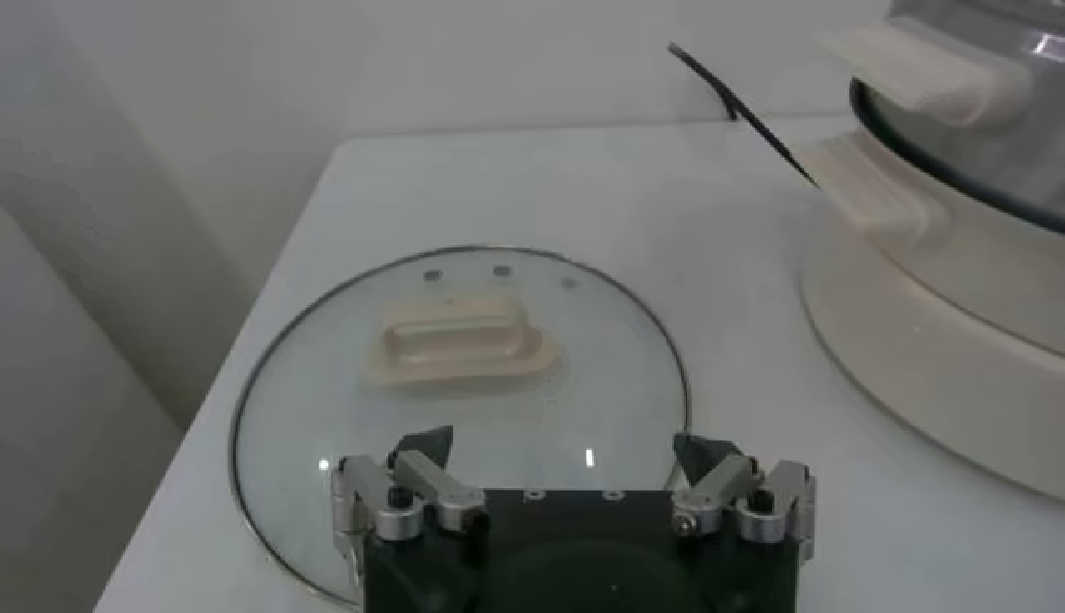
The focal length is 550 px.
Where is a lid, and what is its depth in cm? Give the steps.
Pixel: (493, 342)
Edge pixels: (232, 482), (661, 326)
Apparent size = √((661 - 232)² + (482 - 326)²) = 456 px
Physical size ≈ 28.4 cm
Depth = focal length × physical size / apparent size = 550 × 28.4 / 456 = 34.3 cm
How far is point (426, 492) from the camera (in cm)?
15.6
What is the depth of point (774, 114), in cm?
64.1
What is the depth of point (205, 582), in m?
0.273
